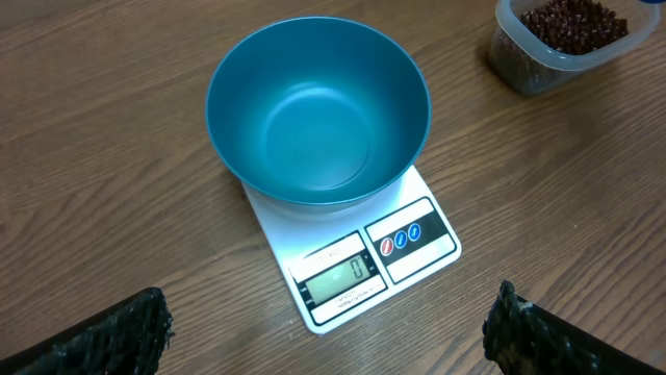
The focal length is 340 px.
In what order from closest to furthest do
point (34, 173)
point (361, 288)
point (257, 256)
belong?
point (361, 288)
point (257, 256)
point (34, 173)

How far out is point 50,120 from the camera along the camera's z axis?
13.77 inches

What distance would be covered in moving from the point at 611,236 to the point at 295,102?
33.2 cm

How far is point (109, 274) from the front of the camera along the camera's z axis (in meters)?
0.29

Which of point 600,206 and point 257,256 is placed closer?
point 257,256

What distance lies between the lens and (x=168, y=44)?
39.6 centimetres

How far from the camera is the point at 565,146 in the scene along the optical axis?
0.36 m

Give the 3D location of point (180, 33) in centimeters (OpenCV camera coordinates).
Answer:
(-18.5, -18.5, 40.3)

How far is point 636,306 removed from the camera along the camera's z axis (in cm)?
30.0

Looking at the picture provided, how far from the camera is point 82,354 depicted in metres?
0.07

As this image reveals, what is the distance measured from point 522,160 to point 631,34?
0.16 metres

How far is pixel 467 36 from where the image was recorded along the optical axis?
42.0 cm

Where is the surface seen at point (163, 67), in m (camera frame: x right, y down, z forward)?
(-0.195, -0.138, 0.383)

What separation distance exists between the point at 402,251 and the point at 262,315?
5.13 inches

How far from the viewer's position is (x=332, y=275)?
282mm

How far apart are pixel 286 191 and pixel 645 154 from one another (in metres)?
0.39

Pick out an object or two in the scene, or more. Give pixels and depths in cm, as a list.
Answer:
- flat white square scale (417, 234): 29.9 cm
- empty round blue bowl (316, 124): 31.3 cm

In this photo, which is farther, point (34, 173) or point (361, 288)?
point (34, 173)
